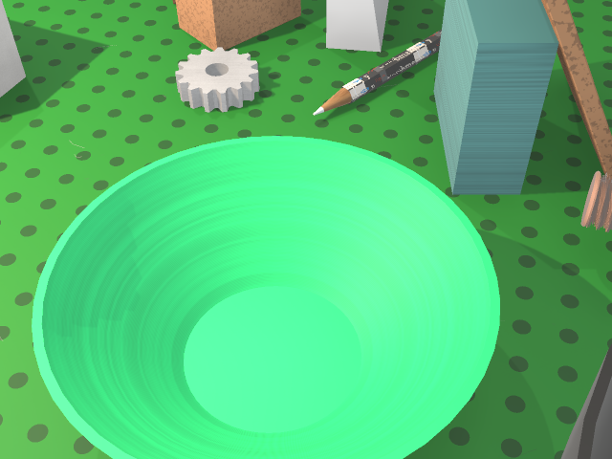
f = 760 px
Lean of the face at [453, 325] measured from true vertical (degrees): 43
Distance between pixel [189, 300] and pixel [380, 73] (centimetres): 19
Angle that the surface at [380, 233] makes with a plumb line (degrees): 44
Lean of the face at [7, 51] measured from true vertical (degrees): 0
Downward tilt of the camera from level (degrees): 45
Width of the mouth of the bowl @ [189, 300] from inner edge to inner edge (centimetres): 16
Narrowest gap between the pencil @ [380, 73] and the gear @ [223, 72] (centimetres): 4
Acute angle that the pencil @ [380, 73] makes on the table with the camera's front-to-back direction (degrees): 47
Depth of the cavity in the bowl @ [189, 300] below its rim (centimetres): 5
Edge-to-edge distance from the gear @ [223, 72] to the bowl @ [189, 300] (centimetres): 10
